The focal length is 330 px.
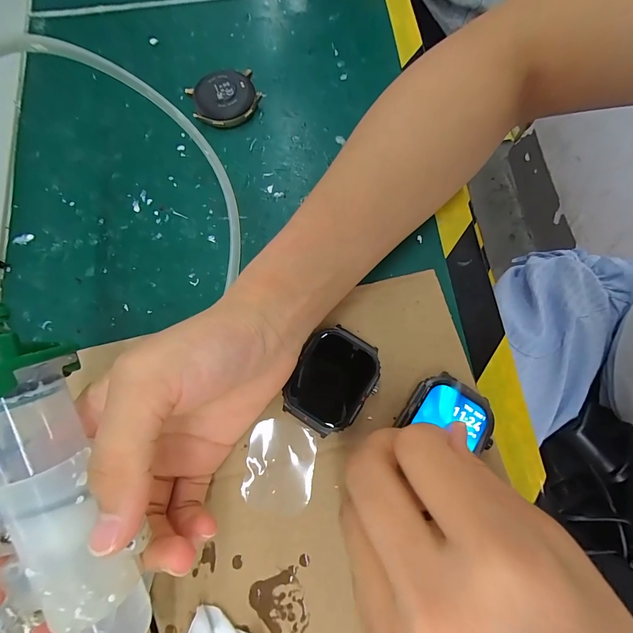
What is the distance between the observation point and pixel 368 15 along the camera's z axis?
0.850 feet

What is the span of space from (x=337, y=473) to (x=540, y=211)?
117.8 centimetres

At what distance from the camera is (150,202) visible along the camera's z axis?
224 millimetres

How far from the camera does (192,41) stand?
0.26 m

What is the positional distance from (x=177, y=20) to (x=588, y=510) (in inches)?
19.66

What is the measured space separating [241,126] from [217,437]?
20.7 centimetres

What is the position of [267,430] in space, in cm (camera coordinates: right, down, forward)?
(-2.7, 6.2, 18.3)

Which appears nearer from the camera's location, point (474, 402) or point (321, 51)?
point (474, 402)

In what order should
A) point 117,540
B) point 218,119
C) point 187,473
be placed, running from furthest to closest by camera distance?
point 218,119 → point 187,473 → point 117,540

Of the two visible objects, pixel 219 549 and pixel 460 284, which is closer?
pixel 219 549

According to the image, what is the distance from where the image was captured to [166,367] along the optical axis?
111mm

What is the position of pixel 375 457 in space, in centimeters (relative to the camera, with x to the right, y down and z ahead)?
(2.2, 5.2, 12.3)

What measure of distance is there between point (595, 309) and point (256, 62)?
0.36m

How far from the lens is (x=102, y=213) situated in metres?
0.22

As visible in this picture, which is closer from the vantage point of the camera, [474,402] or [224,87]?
[474,402]

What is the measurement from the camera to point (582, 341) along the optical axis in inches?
11.11

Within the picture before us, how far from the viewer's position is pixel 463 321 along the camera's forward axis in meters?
0.20

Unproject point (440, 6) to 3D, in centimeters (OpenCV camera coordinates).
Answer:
(18.8, -46.7, 50.4)

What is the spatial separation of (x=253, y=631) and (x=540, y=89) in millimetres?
306

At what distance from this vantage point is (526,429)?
0.18m

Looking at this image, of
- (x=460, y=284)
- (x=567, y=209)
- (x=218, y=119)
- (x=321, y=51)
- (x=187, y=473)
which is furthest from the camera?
(x=567, y=209)

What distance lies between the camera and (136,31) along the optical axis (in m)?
0.26

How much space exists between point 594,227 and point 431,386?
3.097 feet
